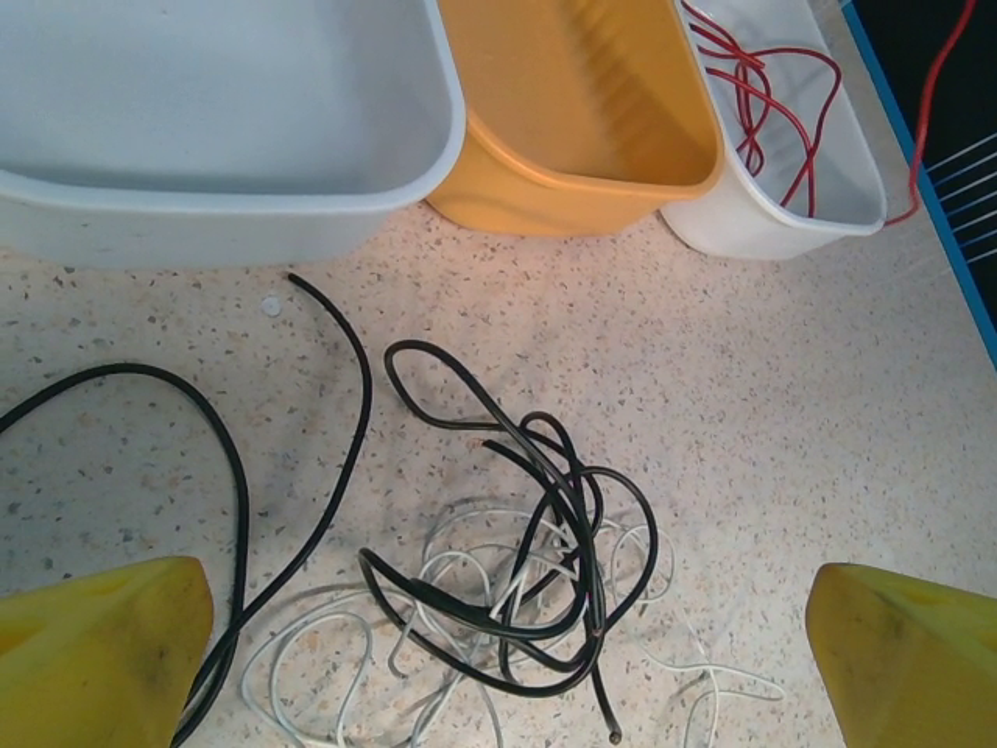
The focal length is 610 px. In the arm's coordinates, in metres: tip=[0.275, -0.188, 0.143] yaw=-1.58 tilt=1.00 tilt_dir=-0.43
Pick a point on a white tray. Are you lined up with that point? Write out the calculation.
White tray: pixel (764, 236)
Going straight down, the gripper lands at: (292, 612)
Gap right in the image ≈ 0.221 m
Gap up in the image ≈ 0.201 m
Image right, in the arm's axes = (cos(yaw), sin(yaw)) = (cos(-1.58), sin(-1.58)) = (-0.009, -1.000)
Image up, in the arm's axes = (-sin(yaw), cos(yaw)) = (1.000, -0.009)
Move = gap right × image right + gap up × image up = 0.221 × (-0.009, -1.000) + 0.201 × (1.000, -0.009) = (0.199, -0.223) m
Target = tip + move = (0.275, -0.188) + (0.199, -0.223) = (0.474, -0.411) m
Length of the move = √(0.199² + (-0.223)²) = 0.299 m
Lined up (within 0.02 m)? 0.299 ≥ 0.02, so no
